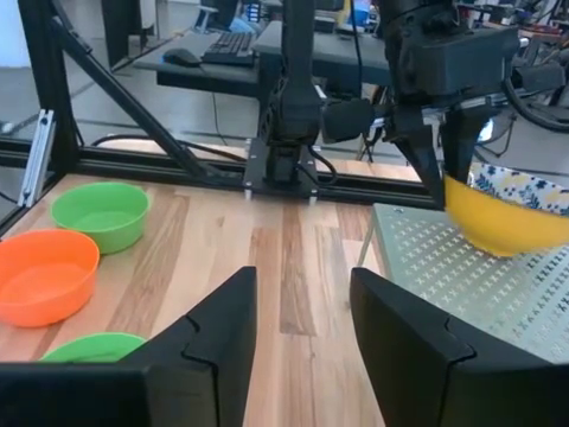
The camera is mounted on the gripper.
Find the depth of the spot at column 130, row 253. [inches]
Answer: 19.0
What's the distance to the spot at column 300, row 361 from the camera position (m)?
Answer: 0.381
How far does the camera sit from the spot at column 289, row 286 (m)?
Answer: 0.471
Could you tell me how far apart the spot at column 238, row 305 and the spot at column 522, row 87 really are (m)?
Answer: 0.315
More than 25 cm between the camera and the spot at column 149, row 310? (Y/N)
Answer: Y.
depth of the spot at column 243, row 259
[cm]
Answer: 50.3
